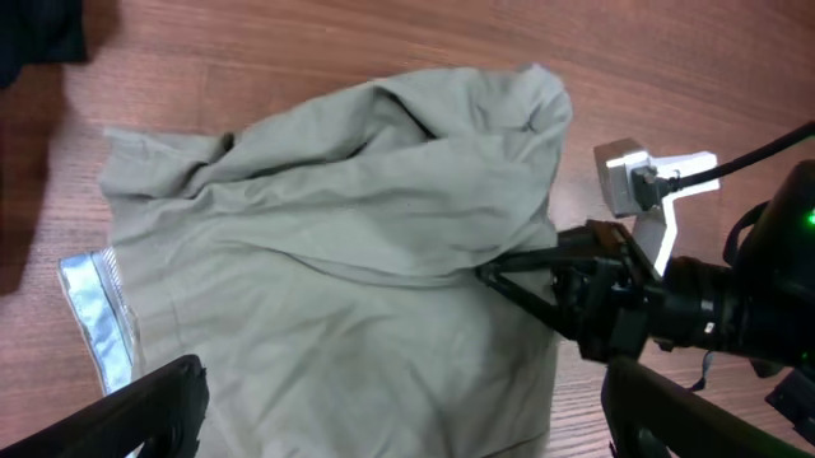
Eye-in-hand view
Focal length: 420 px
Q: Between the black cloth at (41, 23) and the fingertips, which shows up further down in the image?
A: the fingertips
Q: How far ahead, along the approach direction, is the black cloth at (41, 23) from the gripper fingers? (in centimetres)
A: 14.6 centimeters
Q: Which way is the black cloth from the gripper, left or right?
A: left
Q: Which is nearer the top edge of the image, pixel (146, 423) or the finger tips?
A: the finger tips
